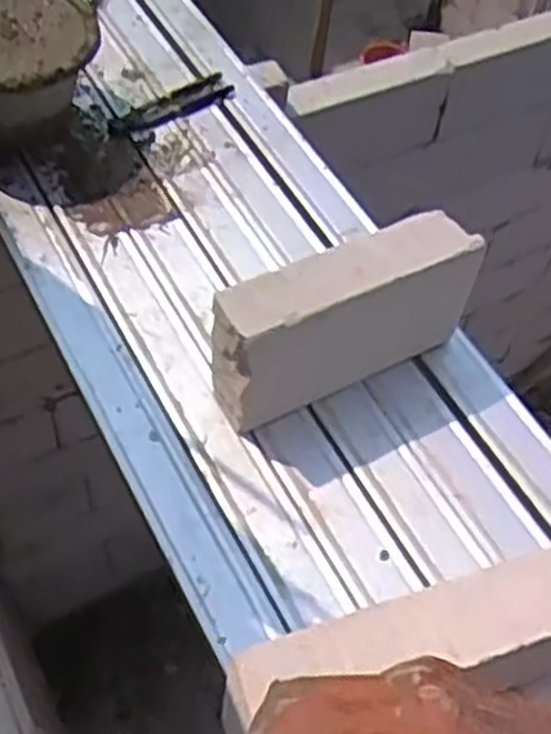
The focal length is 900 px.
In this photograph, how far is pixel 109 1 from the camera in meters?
1.540

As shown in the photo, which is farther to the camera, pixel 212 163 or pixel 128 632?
pixel 128 632

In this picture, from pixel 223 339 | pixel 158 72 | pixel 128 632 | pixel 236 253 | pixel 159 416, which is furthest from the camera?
pixel 128 632

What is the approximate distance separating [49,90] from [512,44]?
0.918 m

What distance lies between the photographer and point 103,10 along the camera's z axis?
1522mm

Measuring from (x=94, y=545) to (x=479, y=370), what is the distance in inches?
58.15

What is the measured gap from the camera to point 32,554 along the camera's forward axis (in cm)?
229.6

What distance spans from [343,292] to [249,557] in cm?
30.3

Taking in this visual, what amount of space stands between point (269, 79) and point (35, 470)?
1.004 m

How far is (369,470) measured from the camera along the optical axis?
1033 mm

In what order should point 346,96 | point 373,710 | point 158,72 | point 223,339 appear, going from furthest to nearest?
1. point 346,96
2. point 158,72
3. point 223,339
4. point 373,710

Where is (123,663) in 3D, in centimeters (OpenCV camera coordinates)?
(-44.2, 86.2, 266.3)

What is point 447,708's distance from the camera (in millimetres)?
306

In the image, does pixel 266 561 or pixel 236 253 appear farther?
pixel 236 253

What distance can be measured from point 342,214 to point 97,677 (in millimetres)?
1884

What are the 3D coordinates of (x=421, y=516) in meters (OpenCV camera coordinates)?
(0.163, 0.167, 1.009)

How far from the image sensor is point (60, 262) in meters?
1.173

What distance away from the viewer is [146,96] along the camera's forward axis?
138.3 cm

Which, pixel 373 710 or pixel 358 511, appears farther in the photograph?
pixel 358 511

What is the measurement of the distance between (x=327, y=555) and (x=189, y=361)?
29.3 centimetres

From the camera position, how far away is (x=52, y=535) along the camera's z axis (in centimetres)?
225.3

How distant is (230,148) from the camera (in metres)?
1.312

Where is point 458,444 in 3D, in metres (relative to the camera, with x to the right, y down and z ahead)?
(0.215, 0.090, 1.050)
